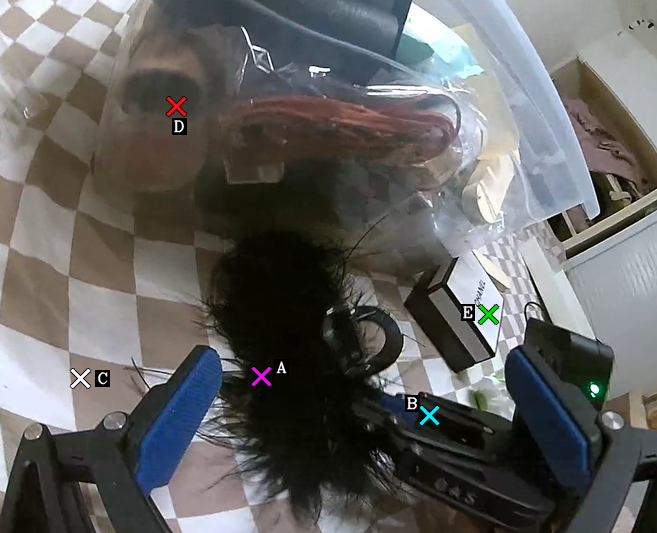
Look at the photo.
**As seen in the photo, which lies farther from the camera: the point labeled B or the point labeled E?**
the point labeled E

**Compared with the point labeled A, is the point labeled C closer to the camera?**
yes

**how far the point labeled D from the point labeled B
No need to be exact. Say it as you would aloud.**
twenty-one centimetres

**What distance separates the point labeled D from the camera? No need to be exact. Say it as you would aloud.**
twelve centimetres

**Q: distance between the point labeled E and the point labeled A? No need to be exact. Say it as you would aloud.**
twenty-four centimetres

